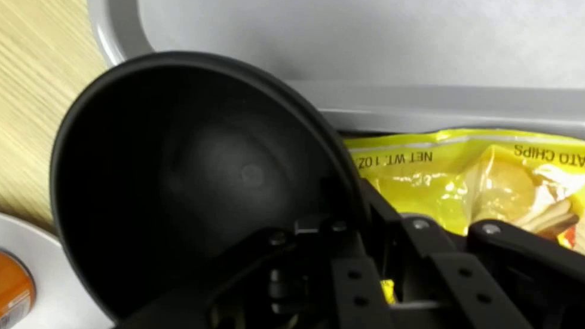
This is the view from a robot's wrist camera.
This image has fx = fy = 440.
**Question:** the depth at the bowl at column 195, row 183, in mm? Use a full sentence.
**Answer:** The range from the camera to the bowl at column 195, row 183 is 198 mm.

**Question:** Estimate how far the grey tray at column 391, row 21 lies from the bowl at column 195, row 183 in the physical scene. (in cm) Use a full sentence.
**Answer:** Between the bowl at column 195, row 183 and the grey tray at column 391, row 21, the distance is 11.8 cm.

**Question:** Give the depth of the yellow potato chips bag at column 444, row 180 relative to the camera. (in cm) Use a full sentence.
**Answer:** Looking through the camera, the yellow potato chips bag at column 444, row 180 is about 18.9 cm away.

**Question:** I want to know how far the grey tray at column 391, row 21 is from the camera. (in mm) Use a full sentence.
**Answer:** Along the camera's viewing axis, the grey tray at column 391, row 21 is 205 mm out.

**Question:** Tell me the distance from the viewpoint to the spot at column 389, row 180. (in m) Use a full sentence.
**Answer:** The range from the camera to the spot at column 389, row 180 is 0.198 m.

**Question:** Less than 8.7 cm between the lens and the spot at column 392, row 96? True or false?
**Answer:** False

